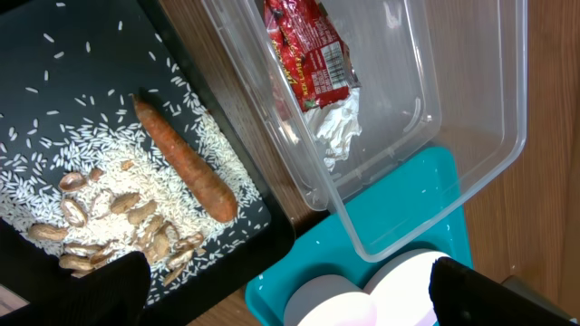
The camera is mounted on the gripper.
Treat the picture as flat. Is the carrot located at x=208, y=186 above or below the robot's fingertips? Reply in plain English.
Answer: The carrot located at x=208, y=186 appears above the robot's fingertips in the picture.
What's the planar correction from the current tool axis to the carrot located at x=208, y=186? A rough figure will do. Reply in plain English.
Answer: Aligning the claw with the carrot located at x=208, y=186 in gripper coordinates takes 68 millimetres left and 52 millimetres down.
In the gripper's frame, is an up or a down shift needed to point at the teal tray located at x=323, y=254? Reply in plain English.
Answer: In the gripper frame, pointing straight at the teal tray located at x=323, y=254 requires the gripper to move down.
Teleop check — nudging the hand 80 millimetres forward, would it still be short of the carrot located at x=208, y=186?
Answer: yes
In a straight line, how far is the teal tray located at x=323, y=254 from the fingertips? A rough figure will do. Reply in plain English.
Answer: Straight-line range from the fingertips to the teal tray located at x=323, y=254: 274 millimetres.
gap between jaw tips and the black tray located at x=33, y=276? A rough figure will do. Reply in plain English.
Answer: Distance from the claw tips to the black tray located at x=33, y=276 is estimated at 245 millimetres.
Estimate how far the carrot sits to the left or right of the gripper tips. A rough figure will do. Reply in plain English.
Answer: Centering the tool tip on the carrot calls for a sideways translation of 68 millimetres left.
